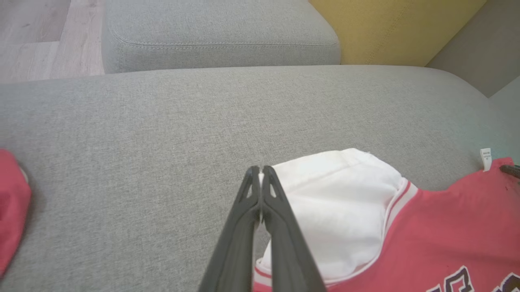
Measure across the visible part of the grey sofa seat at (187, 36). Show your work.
Real size ≈ 53.2 cm
Edges: (102, 36), (336, 36)
Apparent size = 336 − 102 = 234 px
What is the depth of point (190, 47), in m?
0.369
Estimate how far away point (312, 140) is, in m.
0.227
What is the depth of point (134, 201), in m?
0.156
